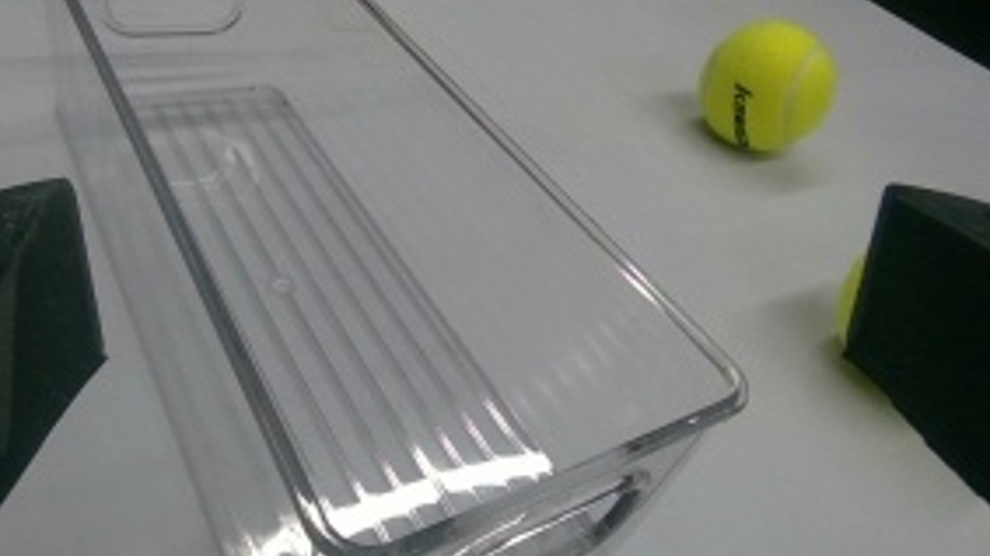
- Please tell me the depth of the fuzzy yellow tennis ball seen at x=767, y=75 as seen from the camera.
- The depth is 373 mm.
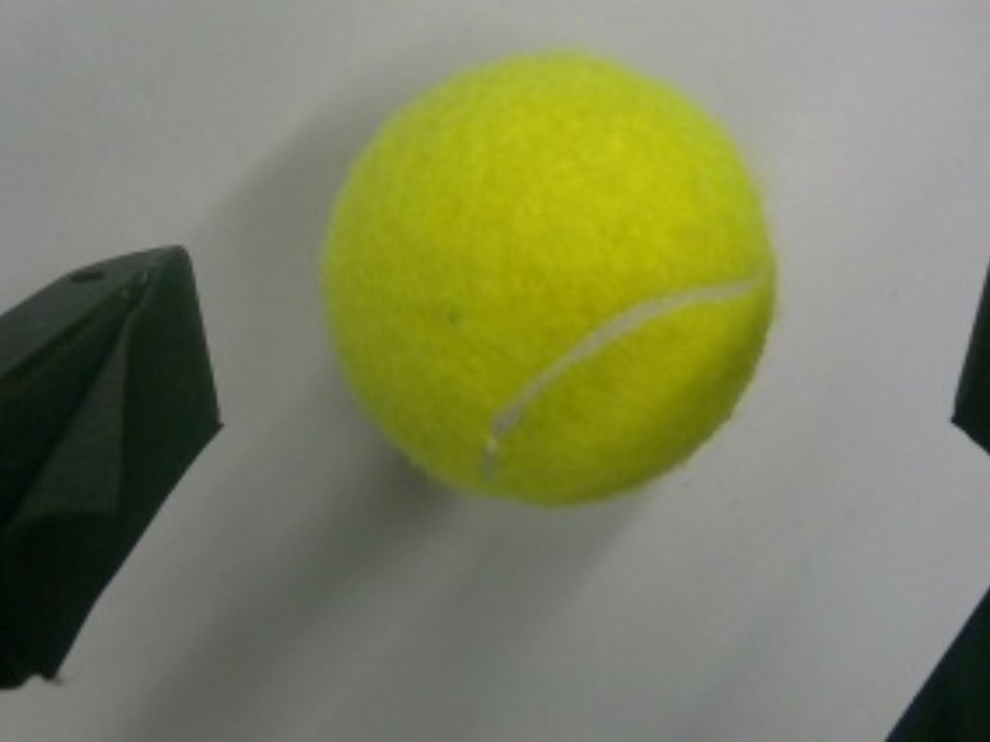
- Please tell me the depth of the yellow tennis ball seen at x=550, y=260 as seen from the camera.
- The depth is 88 mm.
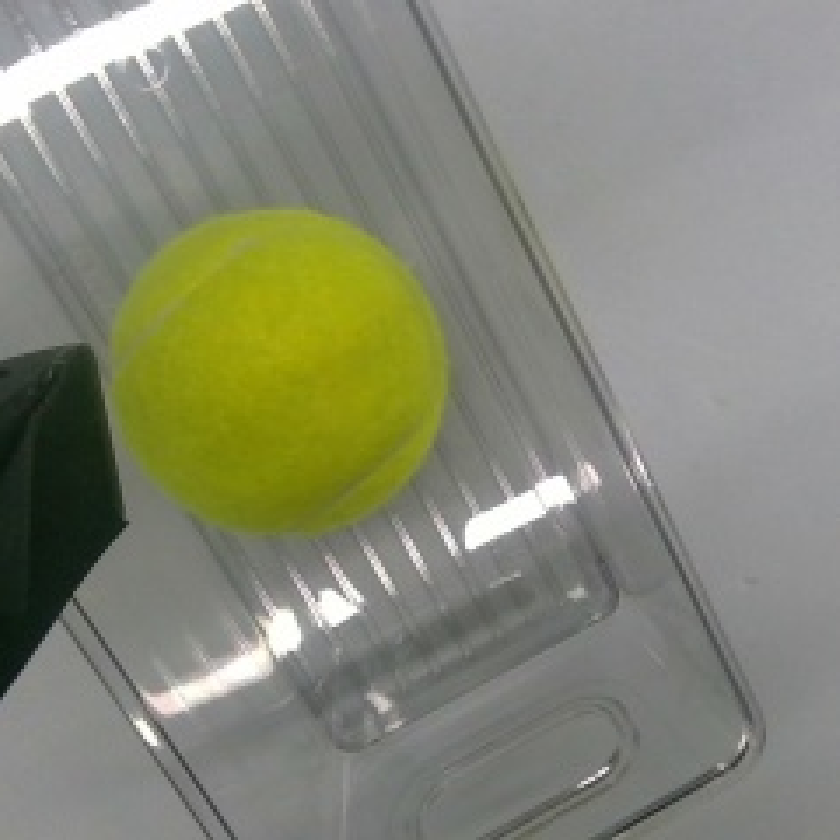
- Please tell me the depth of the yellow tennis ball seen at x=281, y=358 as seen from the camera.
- The depth is 131 mm.
